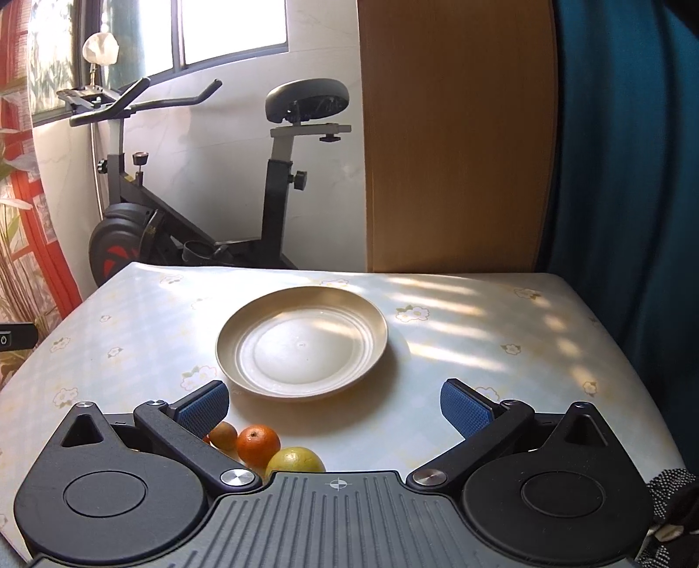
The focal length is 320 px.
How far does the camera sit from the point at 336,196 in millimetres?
1107

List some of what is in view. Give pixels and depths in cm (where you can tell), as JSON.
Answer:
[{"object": "blue curtain", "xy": [633, 174]}, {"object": "floral cloth", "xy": [459, 331], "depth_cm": 38.8}, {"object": "smaller brownish fruit", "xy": [223, 434], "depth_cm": 26.2}, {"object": "yellow-green citrus fruit", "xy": [295, 459], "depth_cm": 21.8}, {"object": "pale metal plate", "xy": [302, 343], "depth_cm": 38.7}, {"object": "wooden panel", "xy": [454, 130], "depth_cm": 41.7}]

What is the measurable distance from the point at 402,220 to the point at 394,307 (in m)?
0.161

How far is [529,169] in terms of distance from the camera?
42.5 cm

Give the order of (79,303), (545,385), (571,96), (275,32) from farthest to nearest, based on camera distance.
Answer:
1. (275,32)
2. (79,303)
3. (571,96)
4. (545,385)

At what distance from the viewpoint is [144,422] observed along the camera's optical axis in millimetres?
72

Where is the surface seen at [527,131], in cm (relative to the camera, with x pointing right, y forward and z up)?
(30.2, 39.1, 27.2)

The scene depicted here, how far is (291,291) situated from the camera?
446 mm

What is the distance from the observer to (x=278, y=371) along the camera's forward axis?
1.152ft

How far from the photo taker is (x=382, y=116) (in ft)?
1.386

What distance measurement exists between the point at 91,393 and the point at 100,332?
0.142 meters

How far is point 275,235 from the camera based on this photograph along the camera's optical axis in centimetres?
90.2

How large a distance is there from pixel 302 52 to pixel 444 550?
1.173 metres

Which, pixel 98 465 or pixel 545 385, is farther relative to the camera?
pixel 545 385

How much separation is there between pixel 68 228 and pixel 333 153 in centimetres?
110.1

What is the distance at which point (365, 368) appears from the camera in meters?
0.333

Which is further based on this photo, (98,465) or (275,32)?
(275,32)

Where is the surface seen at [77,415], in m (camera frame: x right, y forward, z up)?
(-0.072, 0.067, -0.031)
